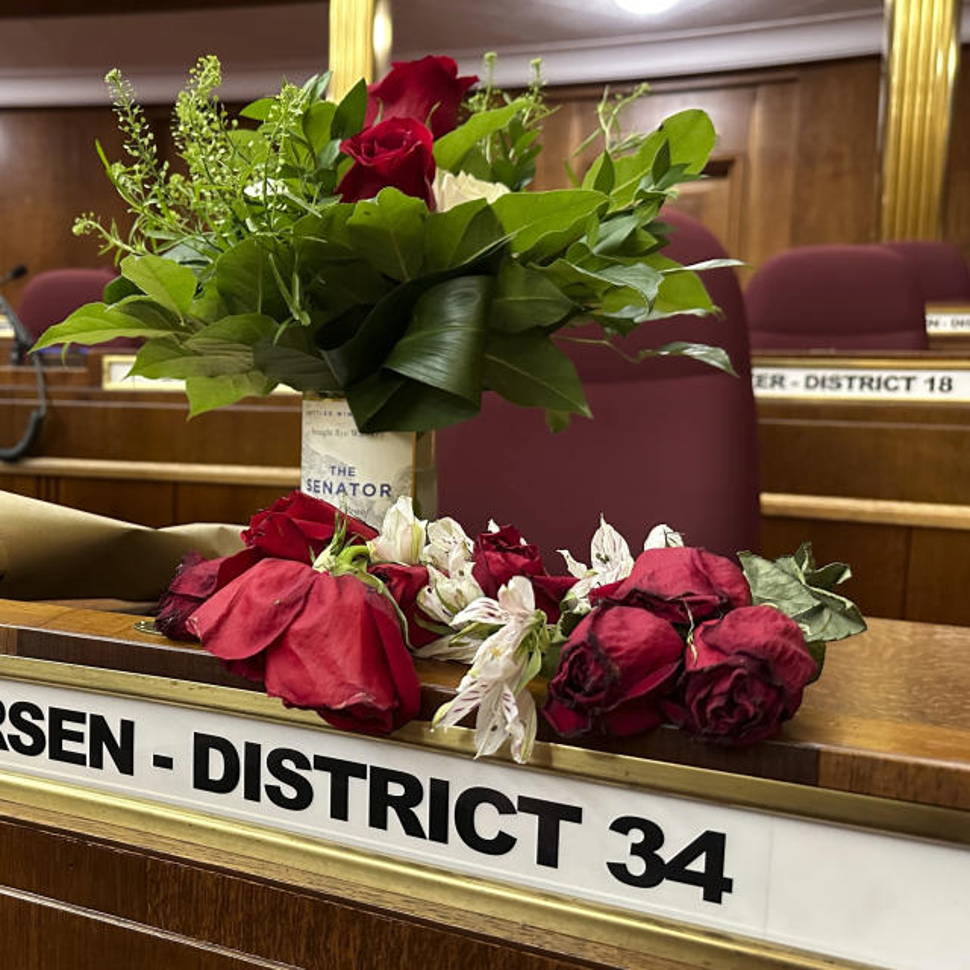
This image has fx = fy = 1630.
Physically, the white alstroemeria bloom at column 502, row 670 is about 8.2cm in length.
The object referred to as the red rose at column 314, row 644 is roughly 10.8cm long.
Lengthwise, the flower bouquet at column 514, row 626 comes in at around 32.6cm.
